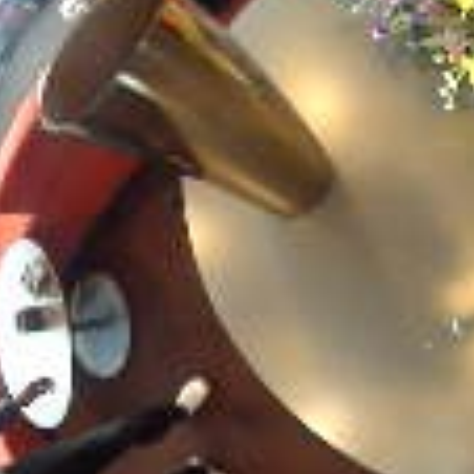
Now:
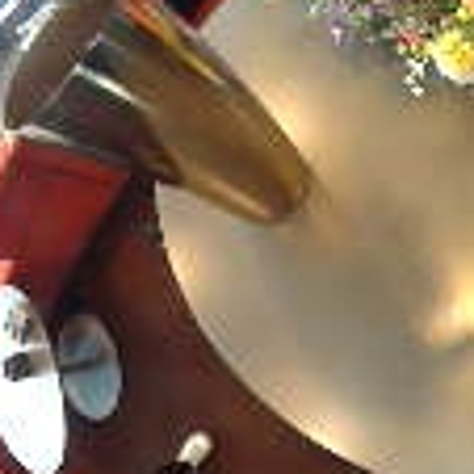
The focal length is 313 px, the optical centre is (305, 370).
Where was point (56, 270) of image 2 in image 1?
[76, 228]
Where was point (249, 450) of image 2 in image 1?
[244, 416]
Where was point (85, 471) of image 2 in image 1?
[86, 427]
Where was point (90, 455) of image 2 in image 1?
[92, 409]
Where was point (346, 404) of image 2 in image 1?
[341, 397]
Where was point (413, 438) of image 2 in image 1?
[401, 437]
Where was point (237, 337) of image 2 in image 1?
[246, 321]
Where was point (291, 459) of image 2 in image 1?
[287, 437]
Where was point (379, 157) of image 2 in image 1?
[404, 162]
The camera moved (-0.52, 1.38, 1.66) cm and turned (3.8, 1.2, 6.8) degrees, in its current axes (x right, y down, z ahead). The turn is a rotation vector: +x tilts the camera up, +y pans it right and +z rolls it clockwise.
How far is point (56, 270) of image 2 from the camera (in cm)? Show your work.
Same point in image 1: (76, 228)
Lens distortion: too large to triangulate
Depth: about 129.9 cm
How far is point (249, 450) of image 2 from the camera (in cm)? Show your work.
Same point in image 1: (244, 416)
Lens distortion: small
Without the rotation = (244, 416) rotated by (-3.8, -1.2, -6.8) degrees = (244, 445)
Parallax in x = 244 - 249 = -5 px, too small to triangulate
Depth: about 139.4 cm
